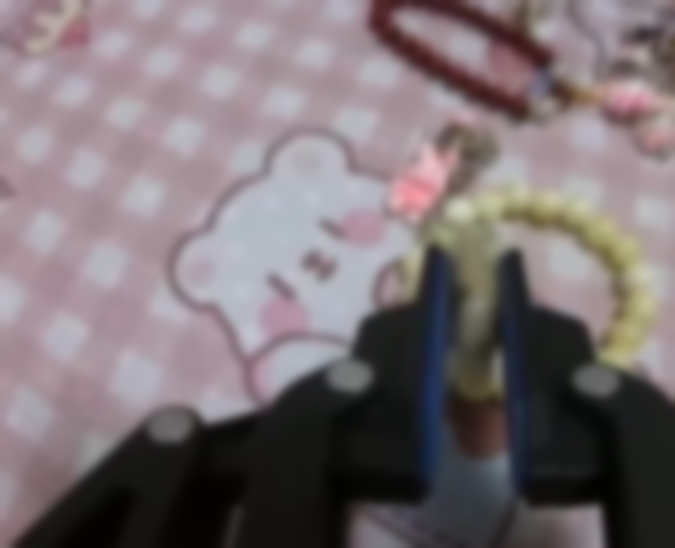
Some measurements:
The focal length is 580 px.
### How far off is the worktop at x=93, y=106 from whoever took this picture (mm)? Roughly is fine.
182

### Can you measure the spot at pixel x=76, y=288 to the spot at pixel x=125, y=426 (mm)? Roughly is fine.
41

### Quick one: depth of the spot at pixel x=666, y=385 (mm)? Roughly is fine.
138

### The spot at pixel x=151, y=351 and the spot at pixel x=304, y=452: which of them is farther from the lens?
spot at pixel x=151, y=351

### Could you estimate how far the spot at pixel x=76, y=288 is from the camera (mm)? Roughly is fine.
154

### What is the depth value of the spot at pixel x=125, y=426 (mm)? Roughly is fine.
138

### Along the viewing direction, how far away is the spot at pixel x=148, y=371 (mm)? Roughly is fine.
145

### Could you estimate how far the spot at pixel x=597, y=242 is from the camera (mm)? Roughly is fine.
156

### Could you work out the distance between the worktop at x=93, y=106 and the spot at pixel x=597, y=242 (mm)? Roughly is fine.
167

